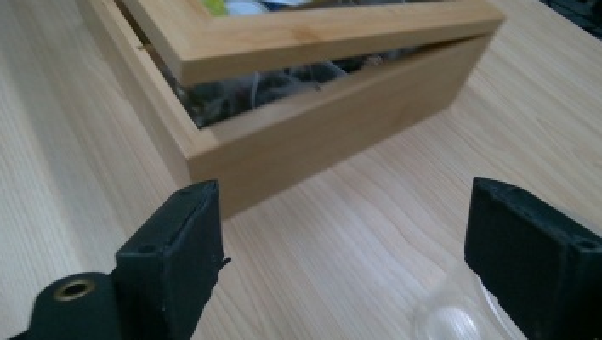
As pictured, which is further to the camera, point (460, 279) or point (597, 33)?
point (597, 33)

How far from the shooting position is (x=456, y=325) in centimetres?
21.0

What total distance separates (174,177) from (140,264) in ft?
0.582

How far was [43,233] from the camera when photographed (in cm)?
21.3

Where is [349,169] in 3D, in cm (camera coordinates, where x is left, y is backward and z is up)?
(-3.5, -26.5, 0.1)

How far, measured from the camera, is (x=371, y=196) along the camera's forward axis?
0.832ft

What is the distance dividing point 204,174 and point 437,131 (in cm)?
19.8

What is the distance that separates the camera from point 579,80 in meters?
0.361

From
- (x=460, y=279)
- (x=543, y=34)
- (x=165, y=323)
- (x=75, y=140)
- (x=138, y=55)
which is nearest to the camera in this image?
(x=165, y=323)

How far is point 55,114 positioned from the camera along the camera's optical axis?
0.854 ft

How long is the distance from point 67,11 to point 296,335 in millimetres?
327

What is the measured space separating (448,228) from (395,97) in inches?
3.74

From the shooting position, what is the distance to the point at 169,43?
0.482ft

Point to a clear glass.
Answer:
(453, 335)

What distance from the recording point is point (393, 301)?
0.214 m

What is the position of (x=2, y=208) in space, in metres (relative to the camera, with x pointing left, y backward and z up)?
(0.173, -0.218, -0.022)

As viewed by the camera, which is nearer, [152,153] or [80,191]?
[80,191]

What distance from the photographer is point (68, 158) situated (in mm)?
242
